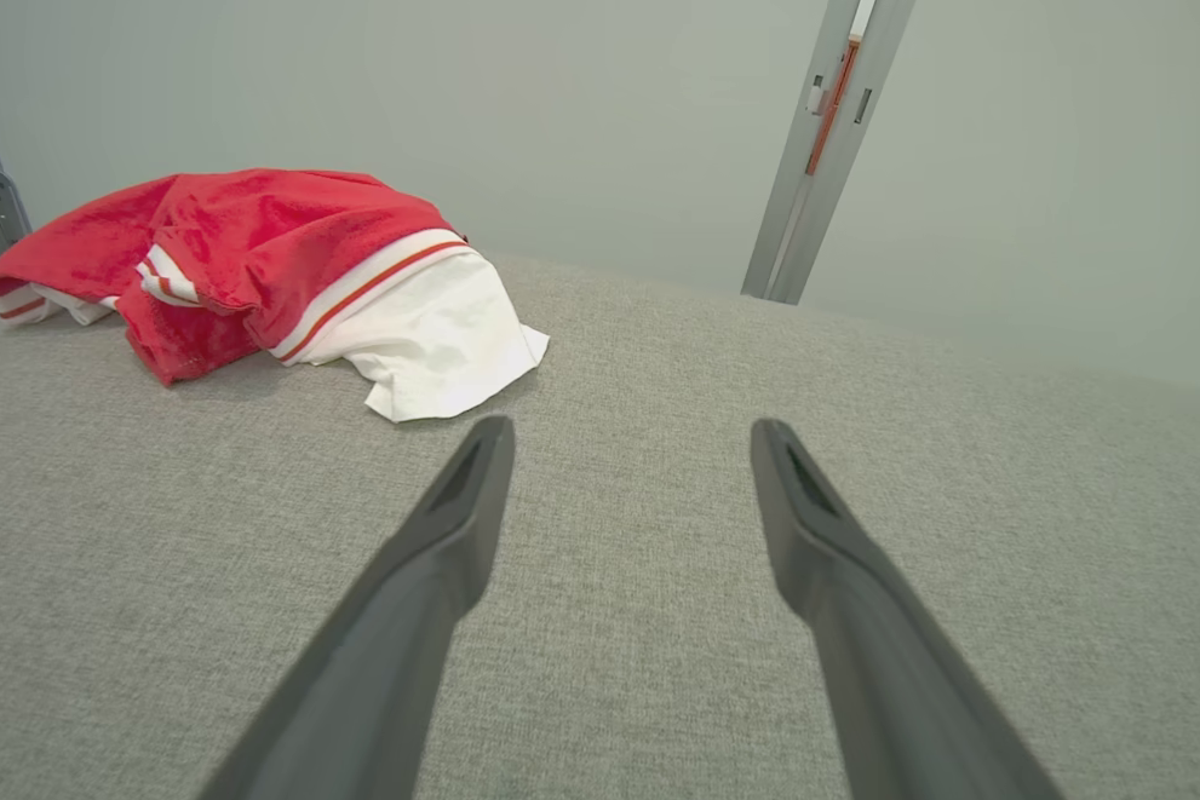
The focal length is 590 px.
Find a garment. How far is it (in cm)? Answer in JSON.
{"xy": [245, 262], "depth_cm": 24.9}
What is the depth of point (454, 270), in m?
0.302
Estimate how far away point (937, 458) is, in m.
0.302
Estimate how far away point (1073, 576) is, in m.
0.250
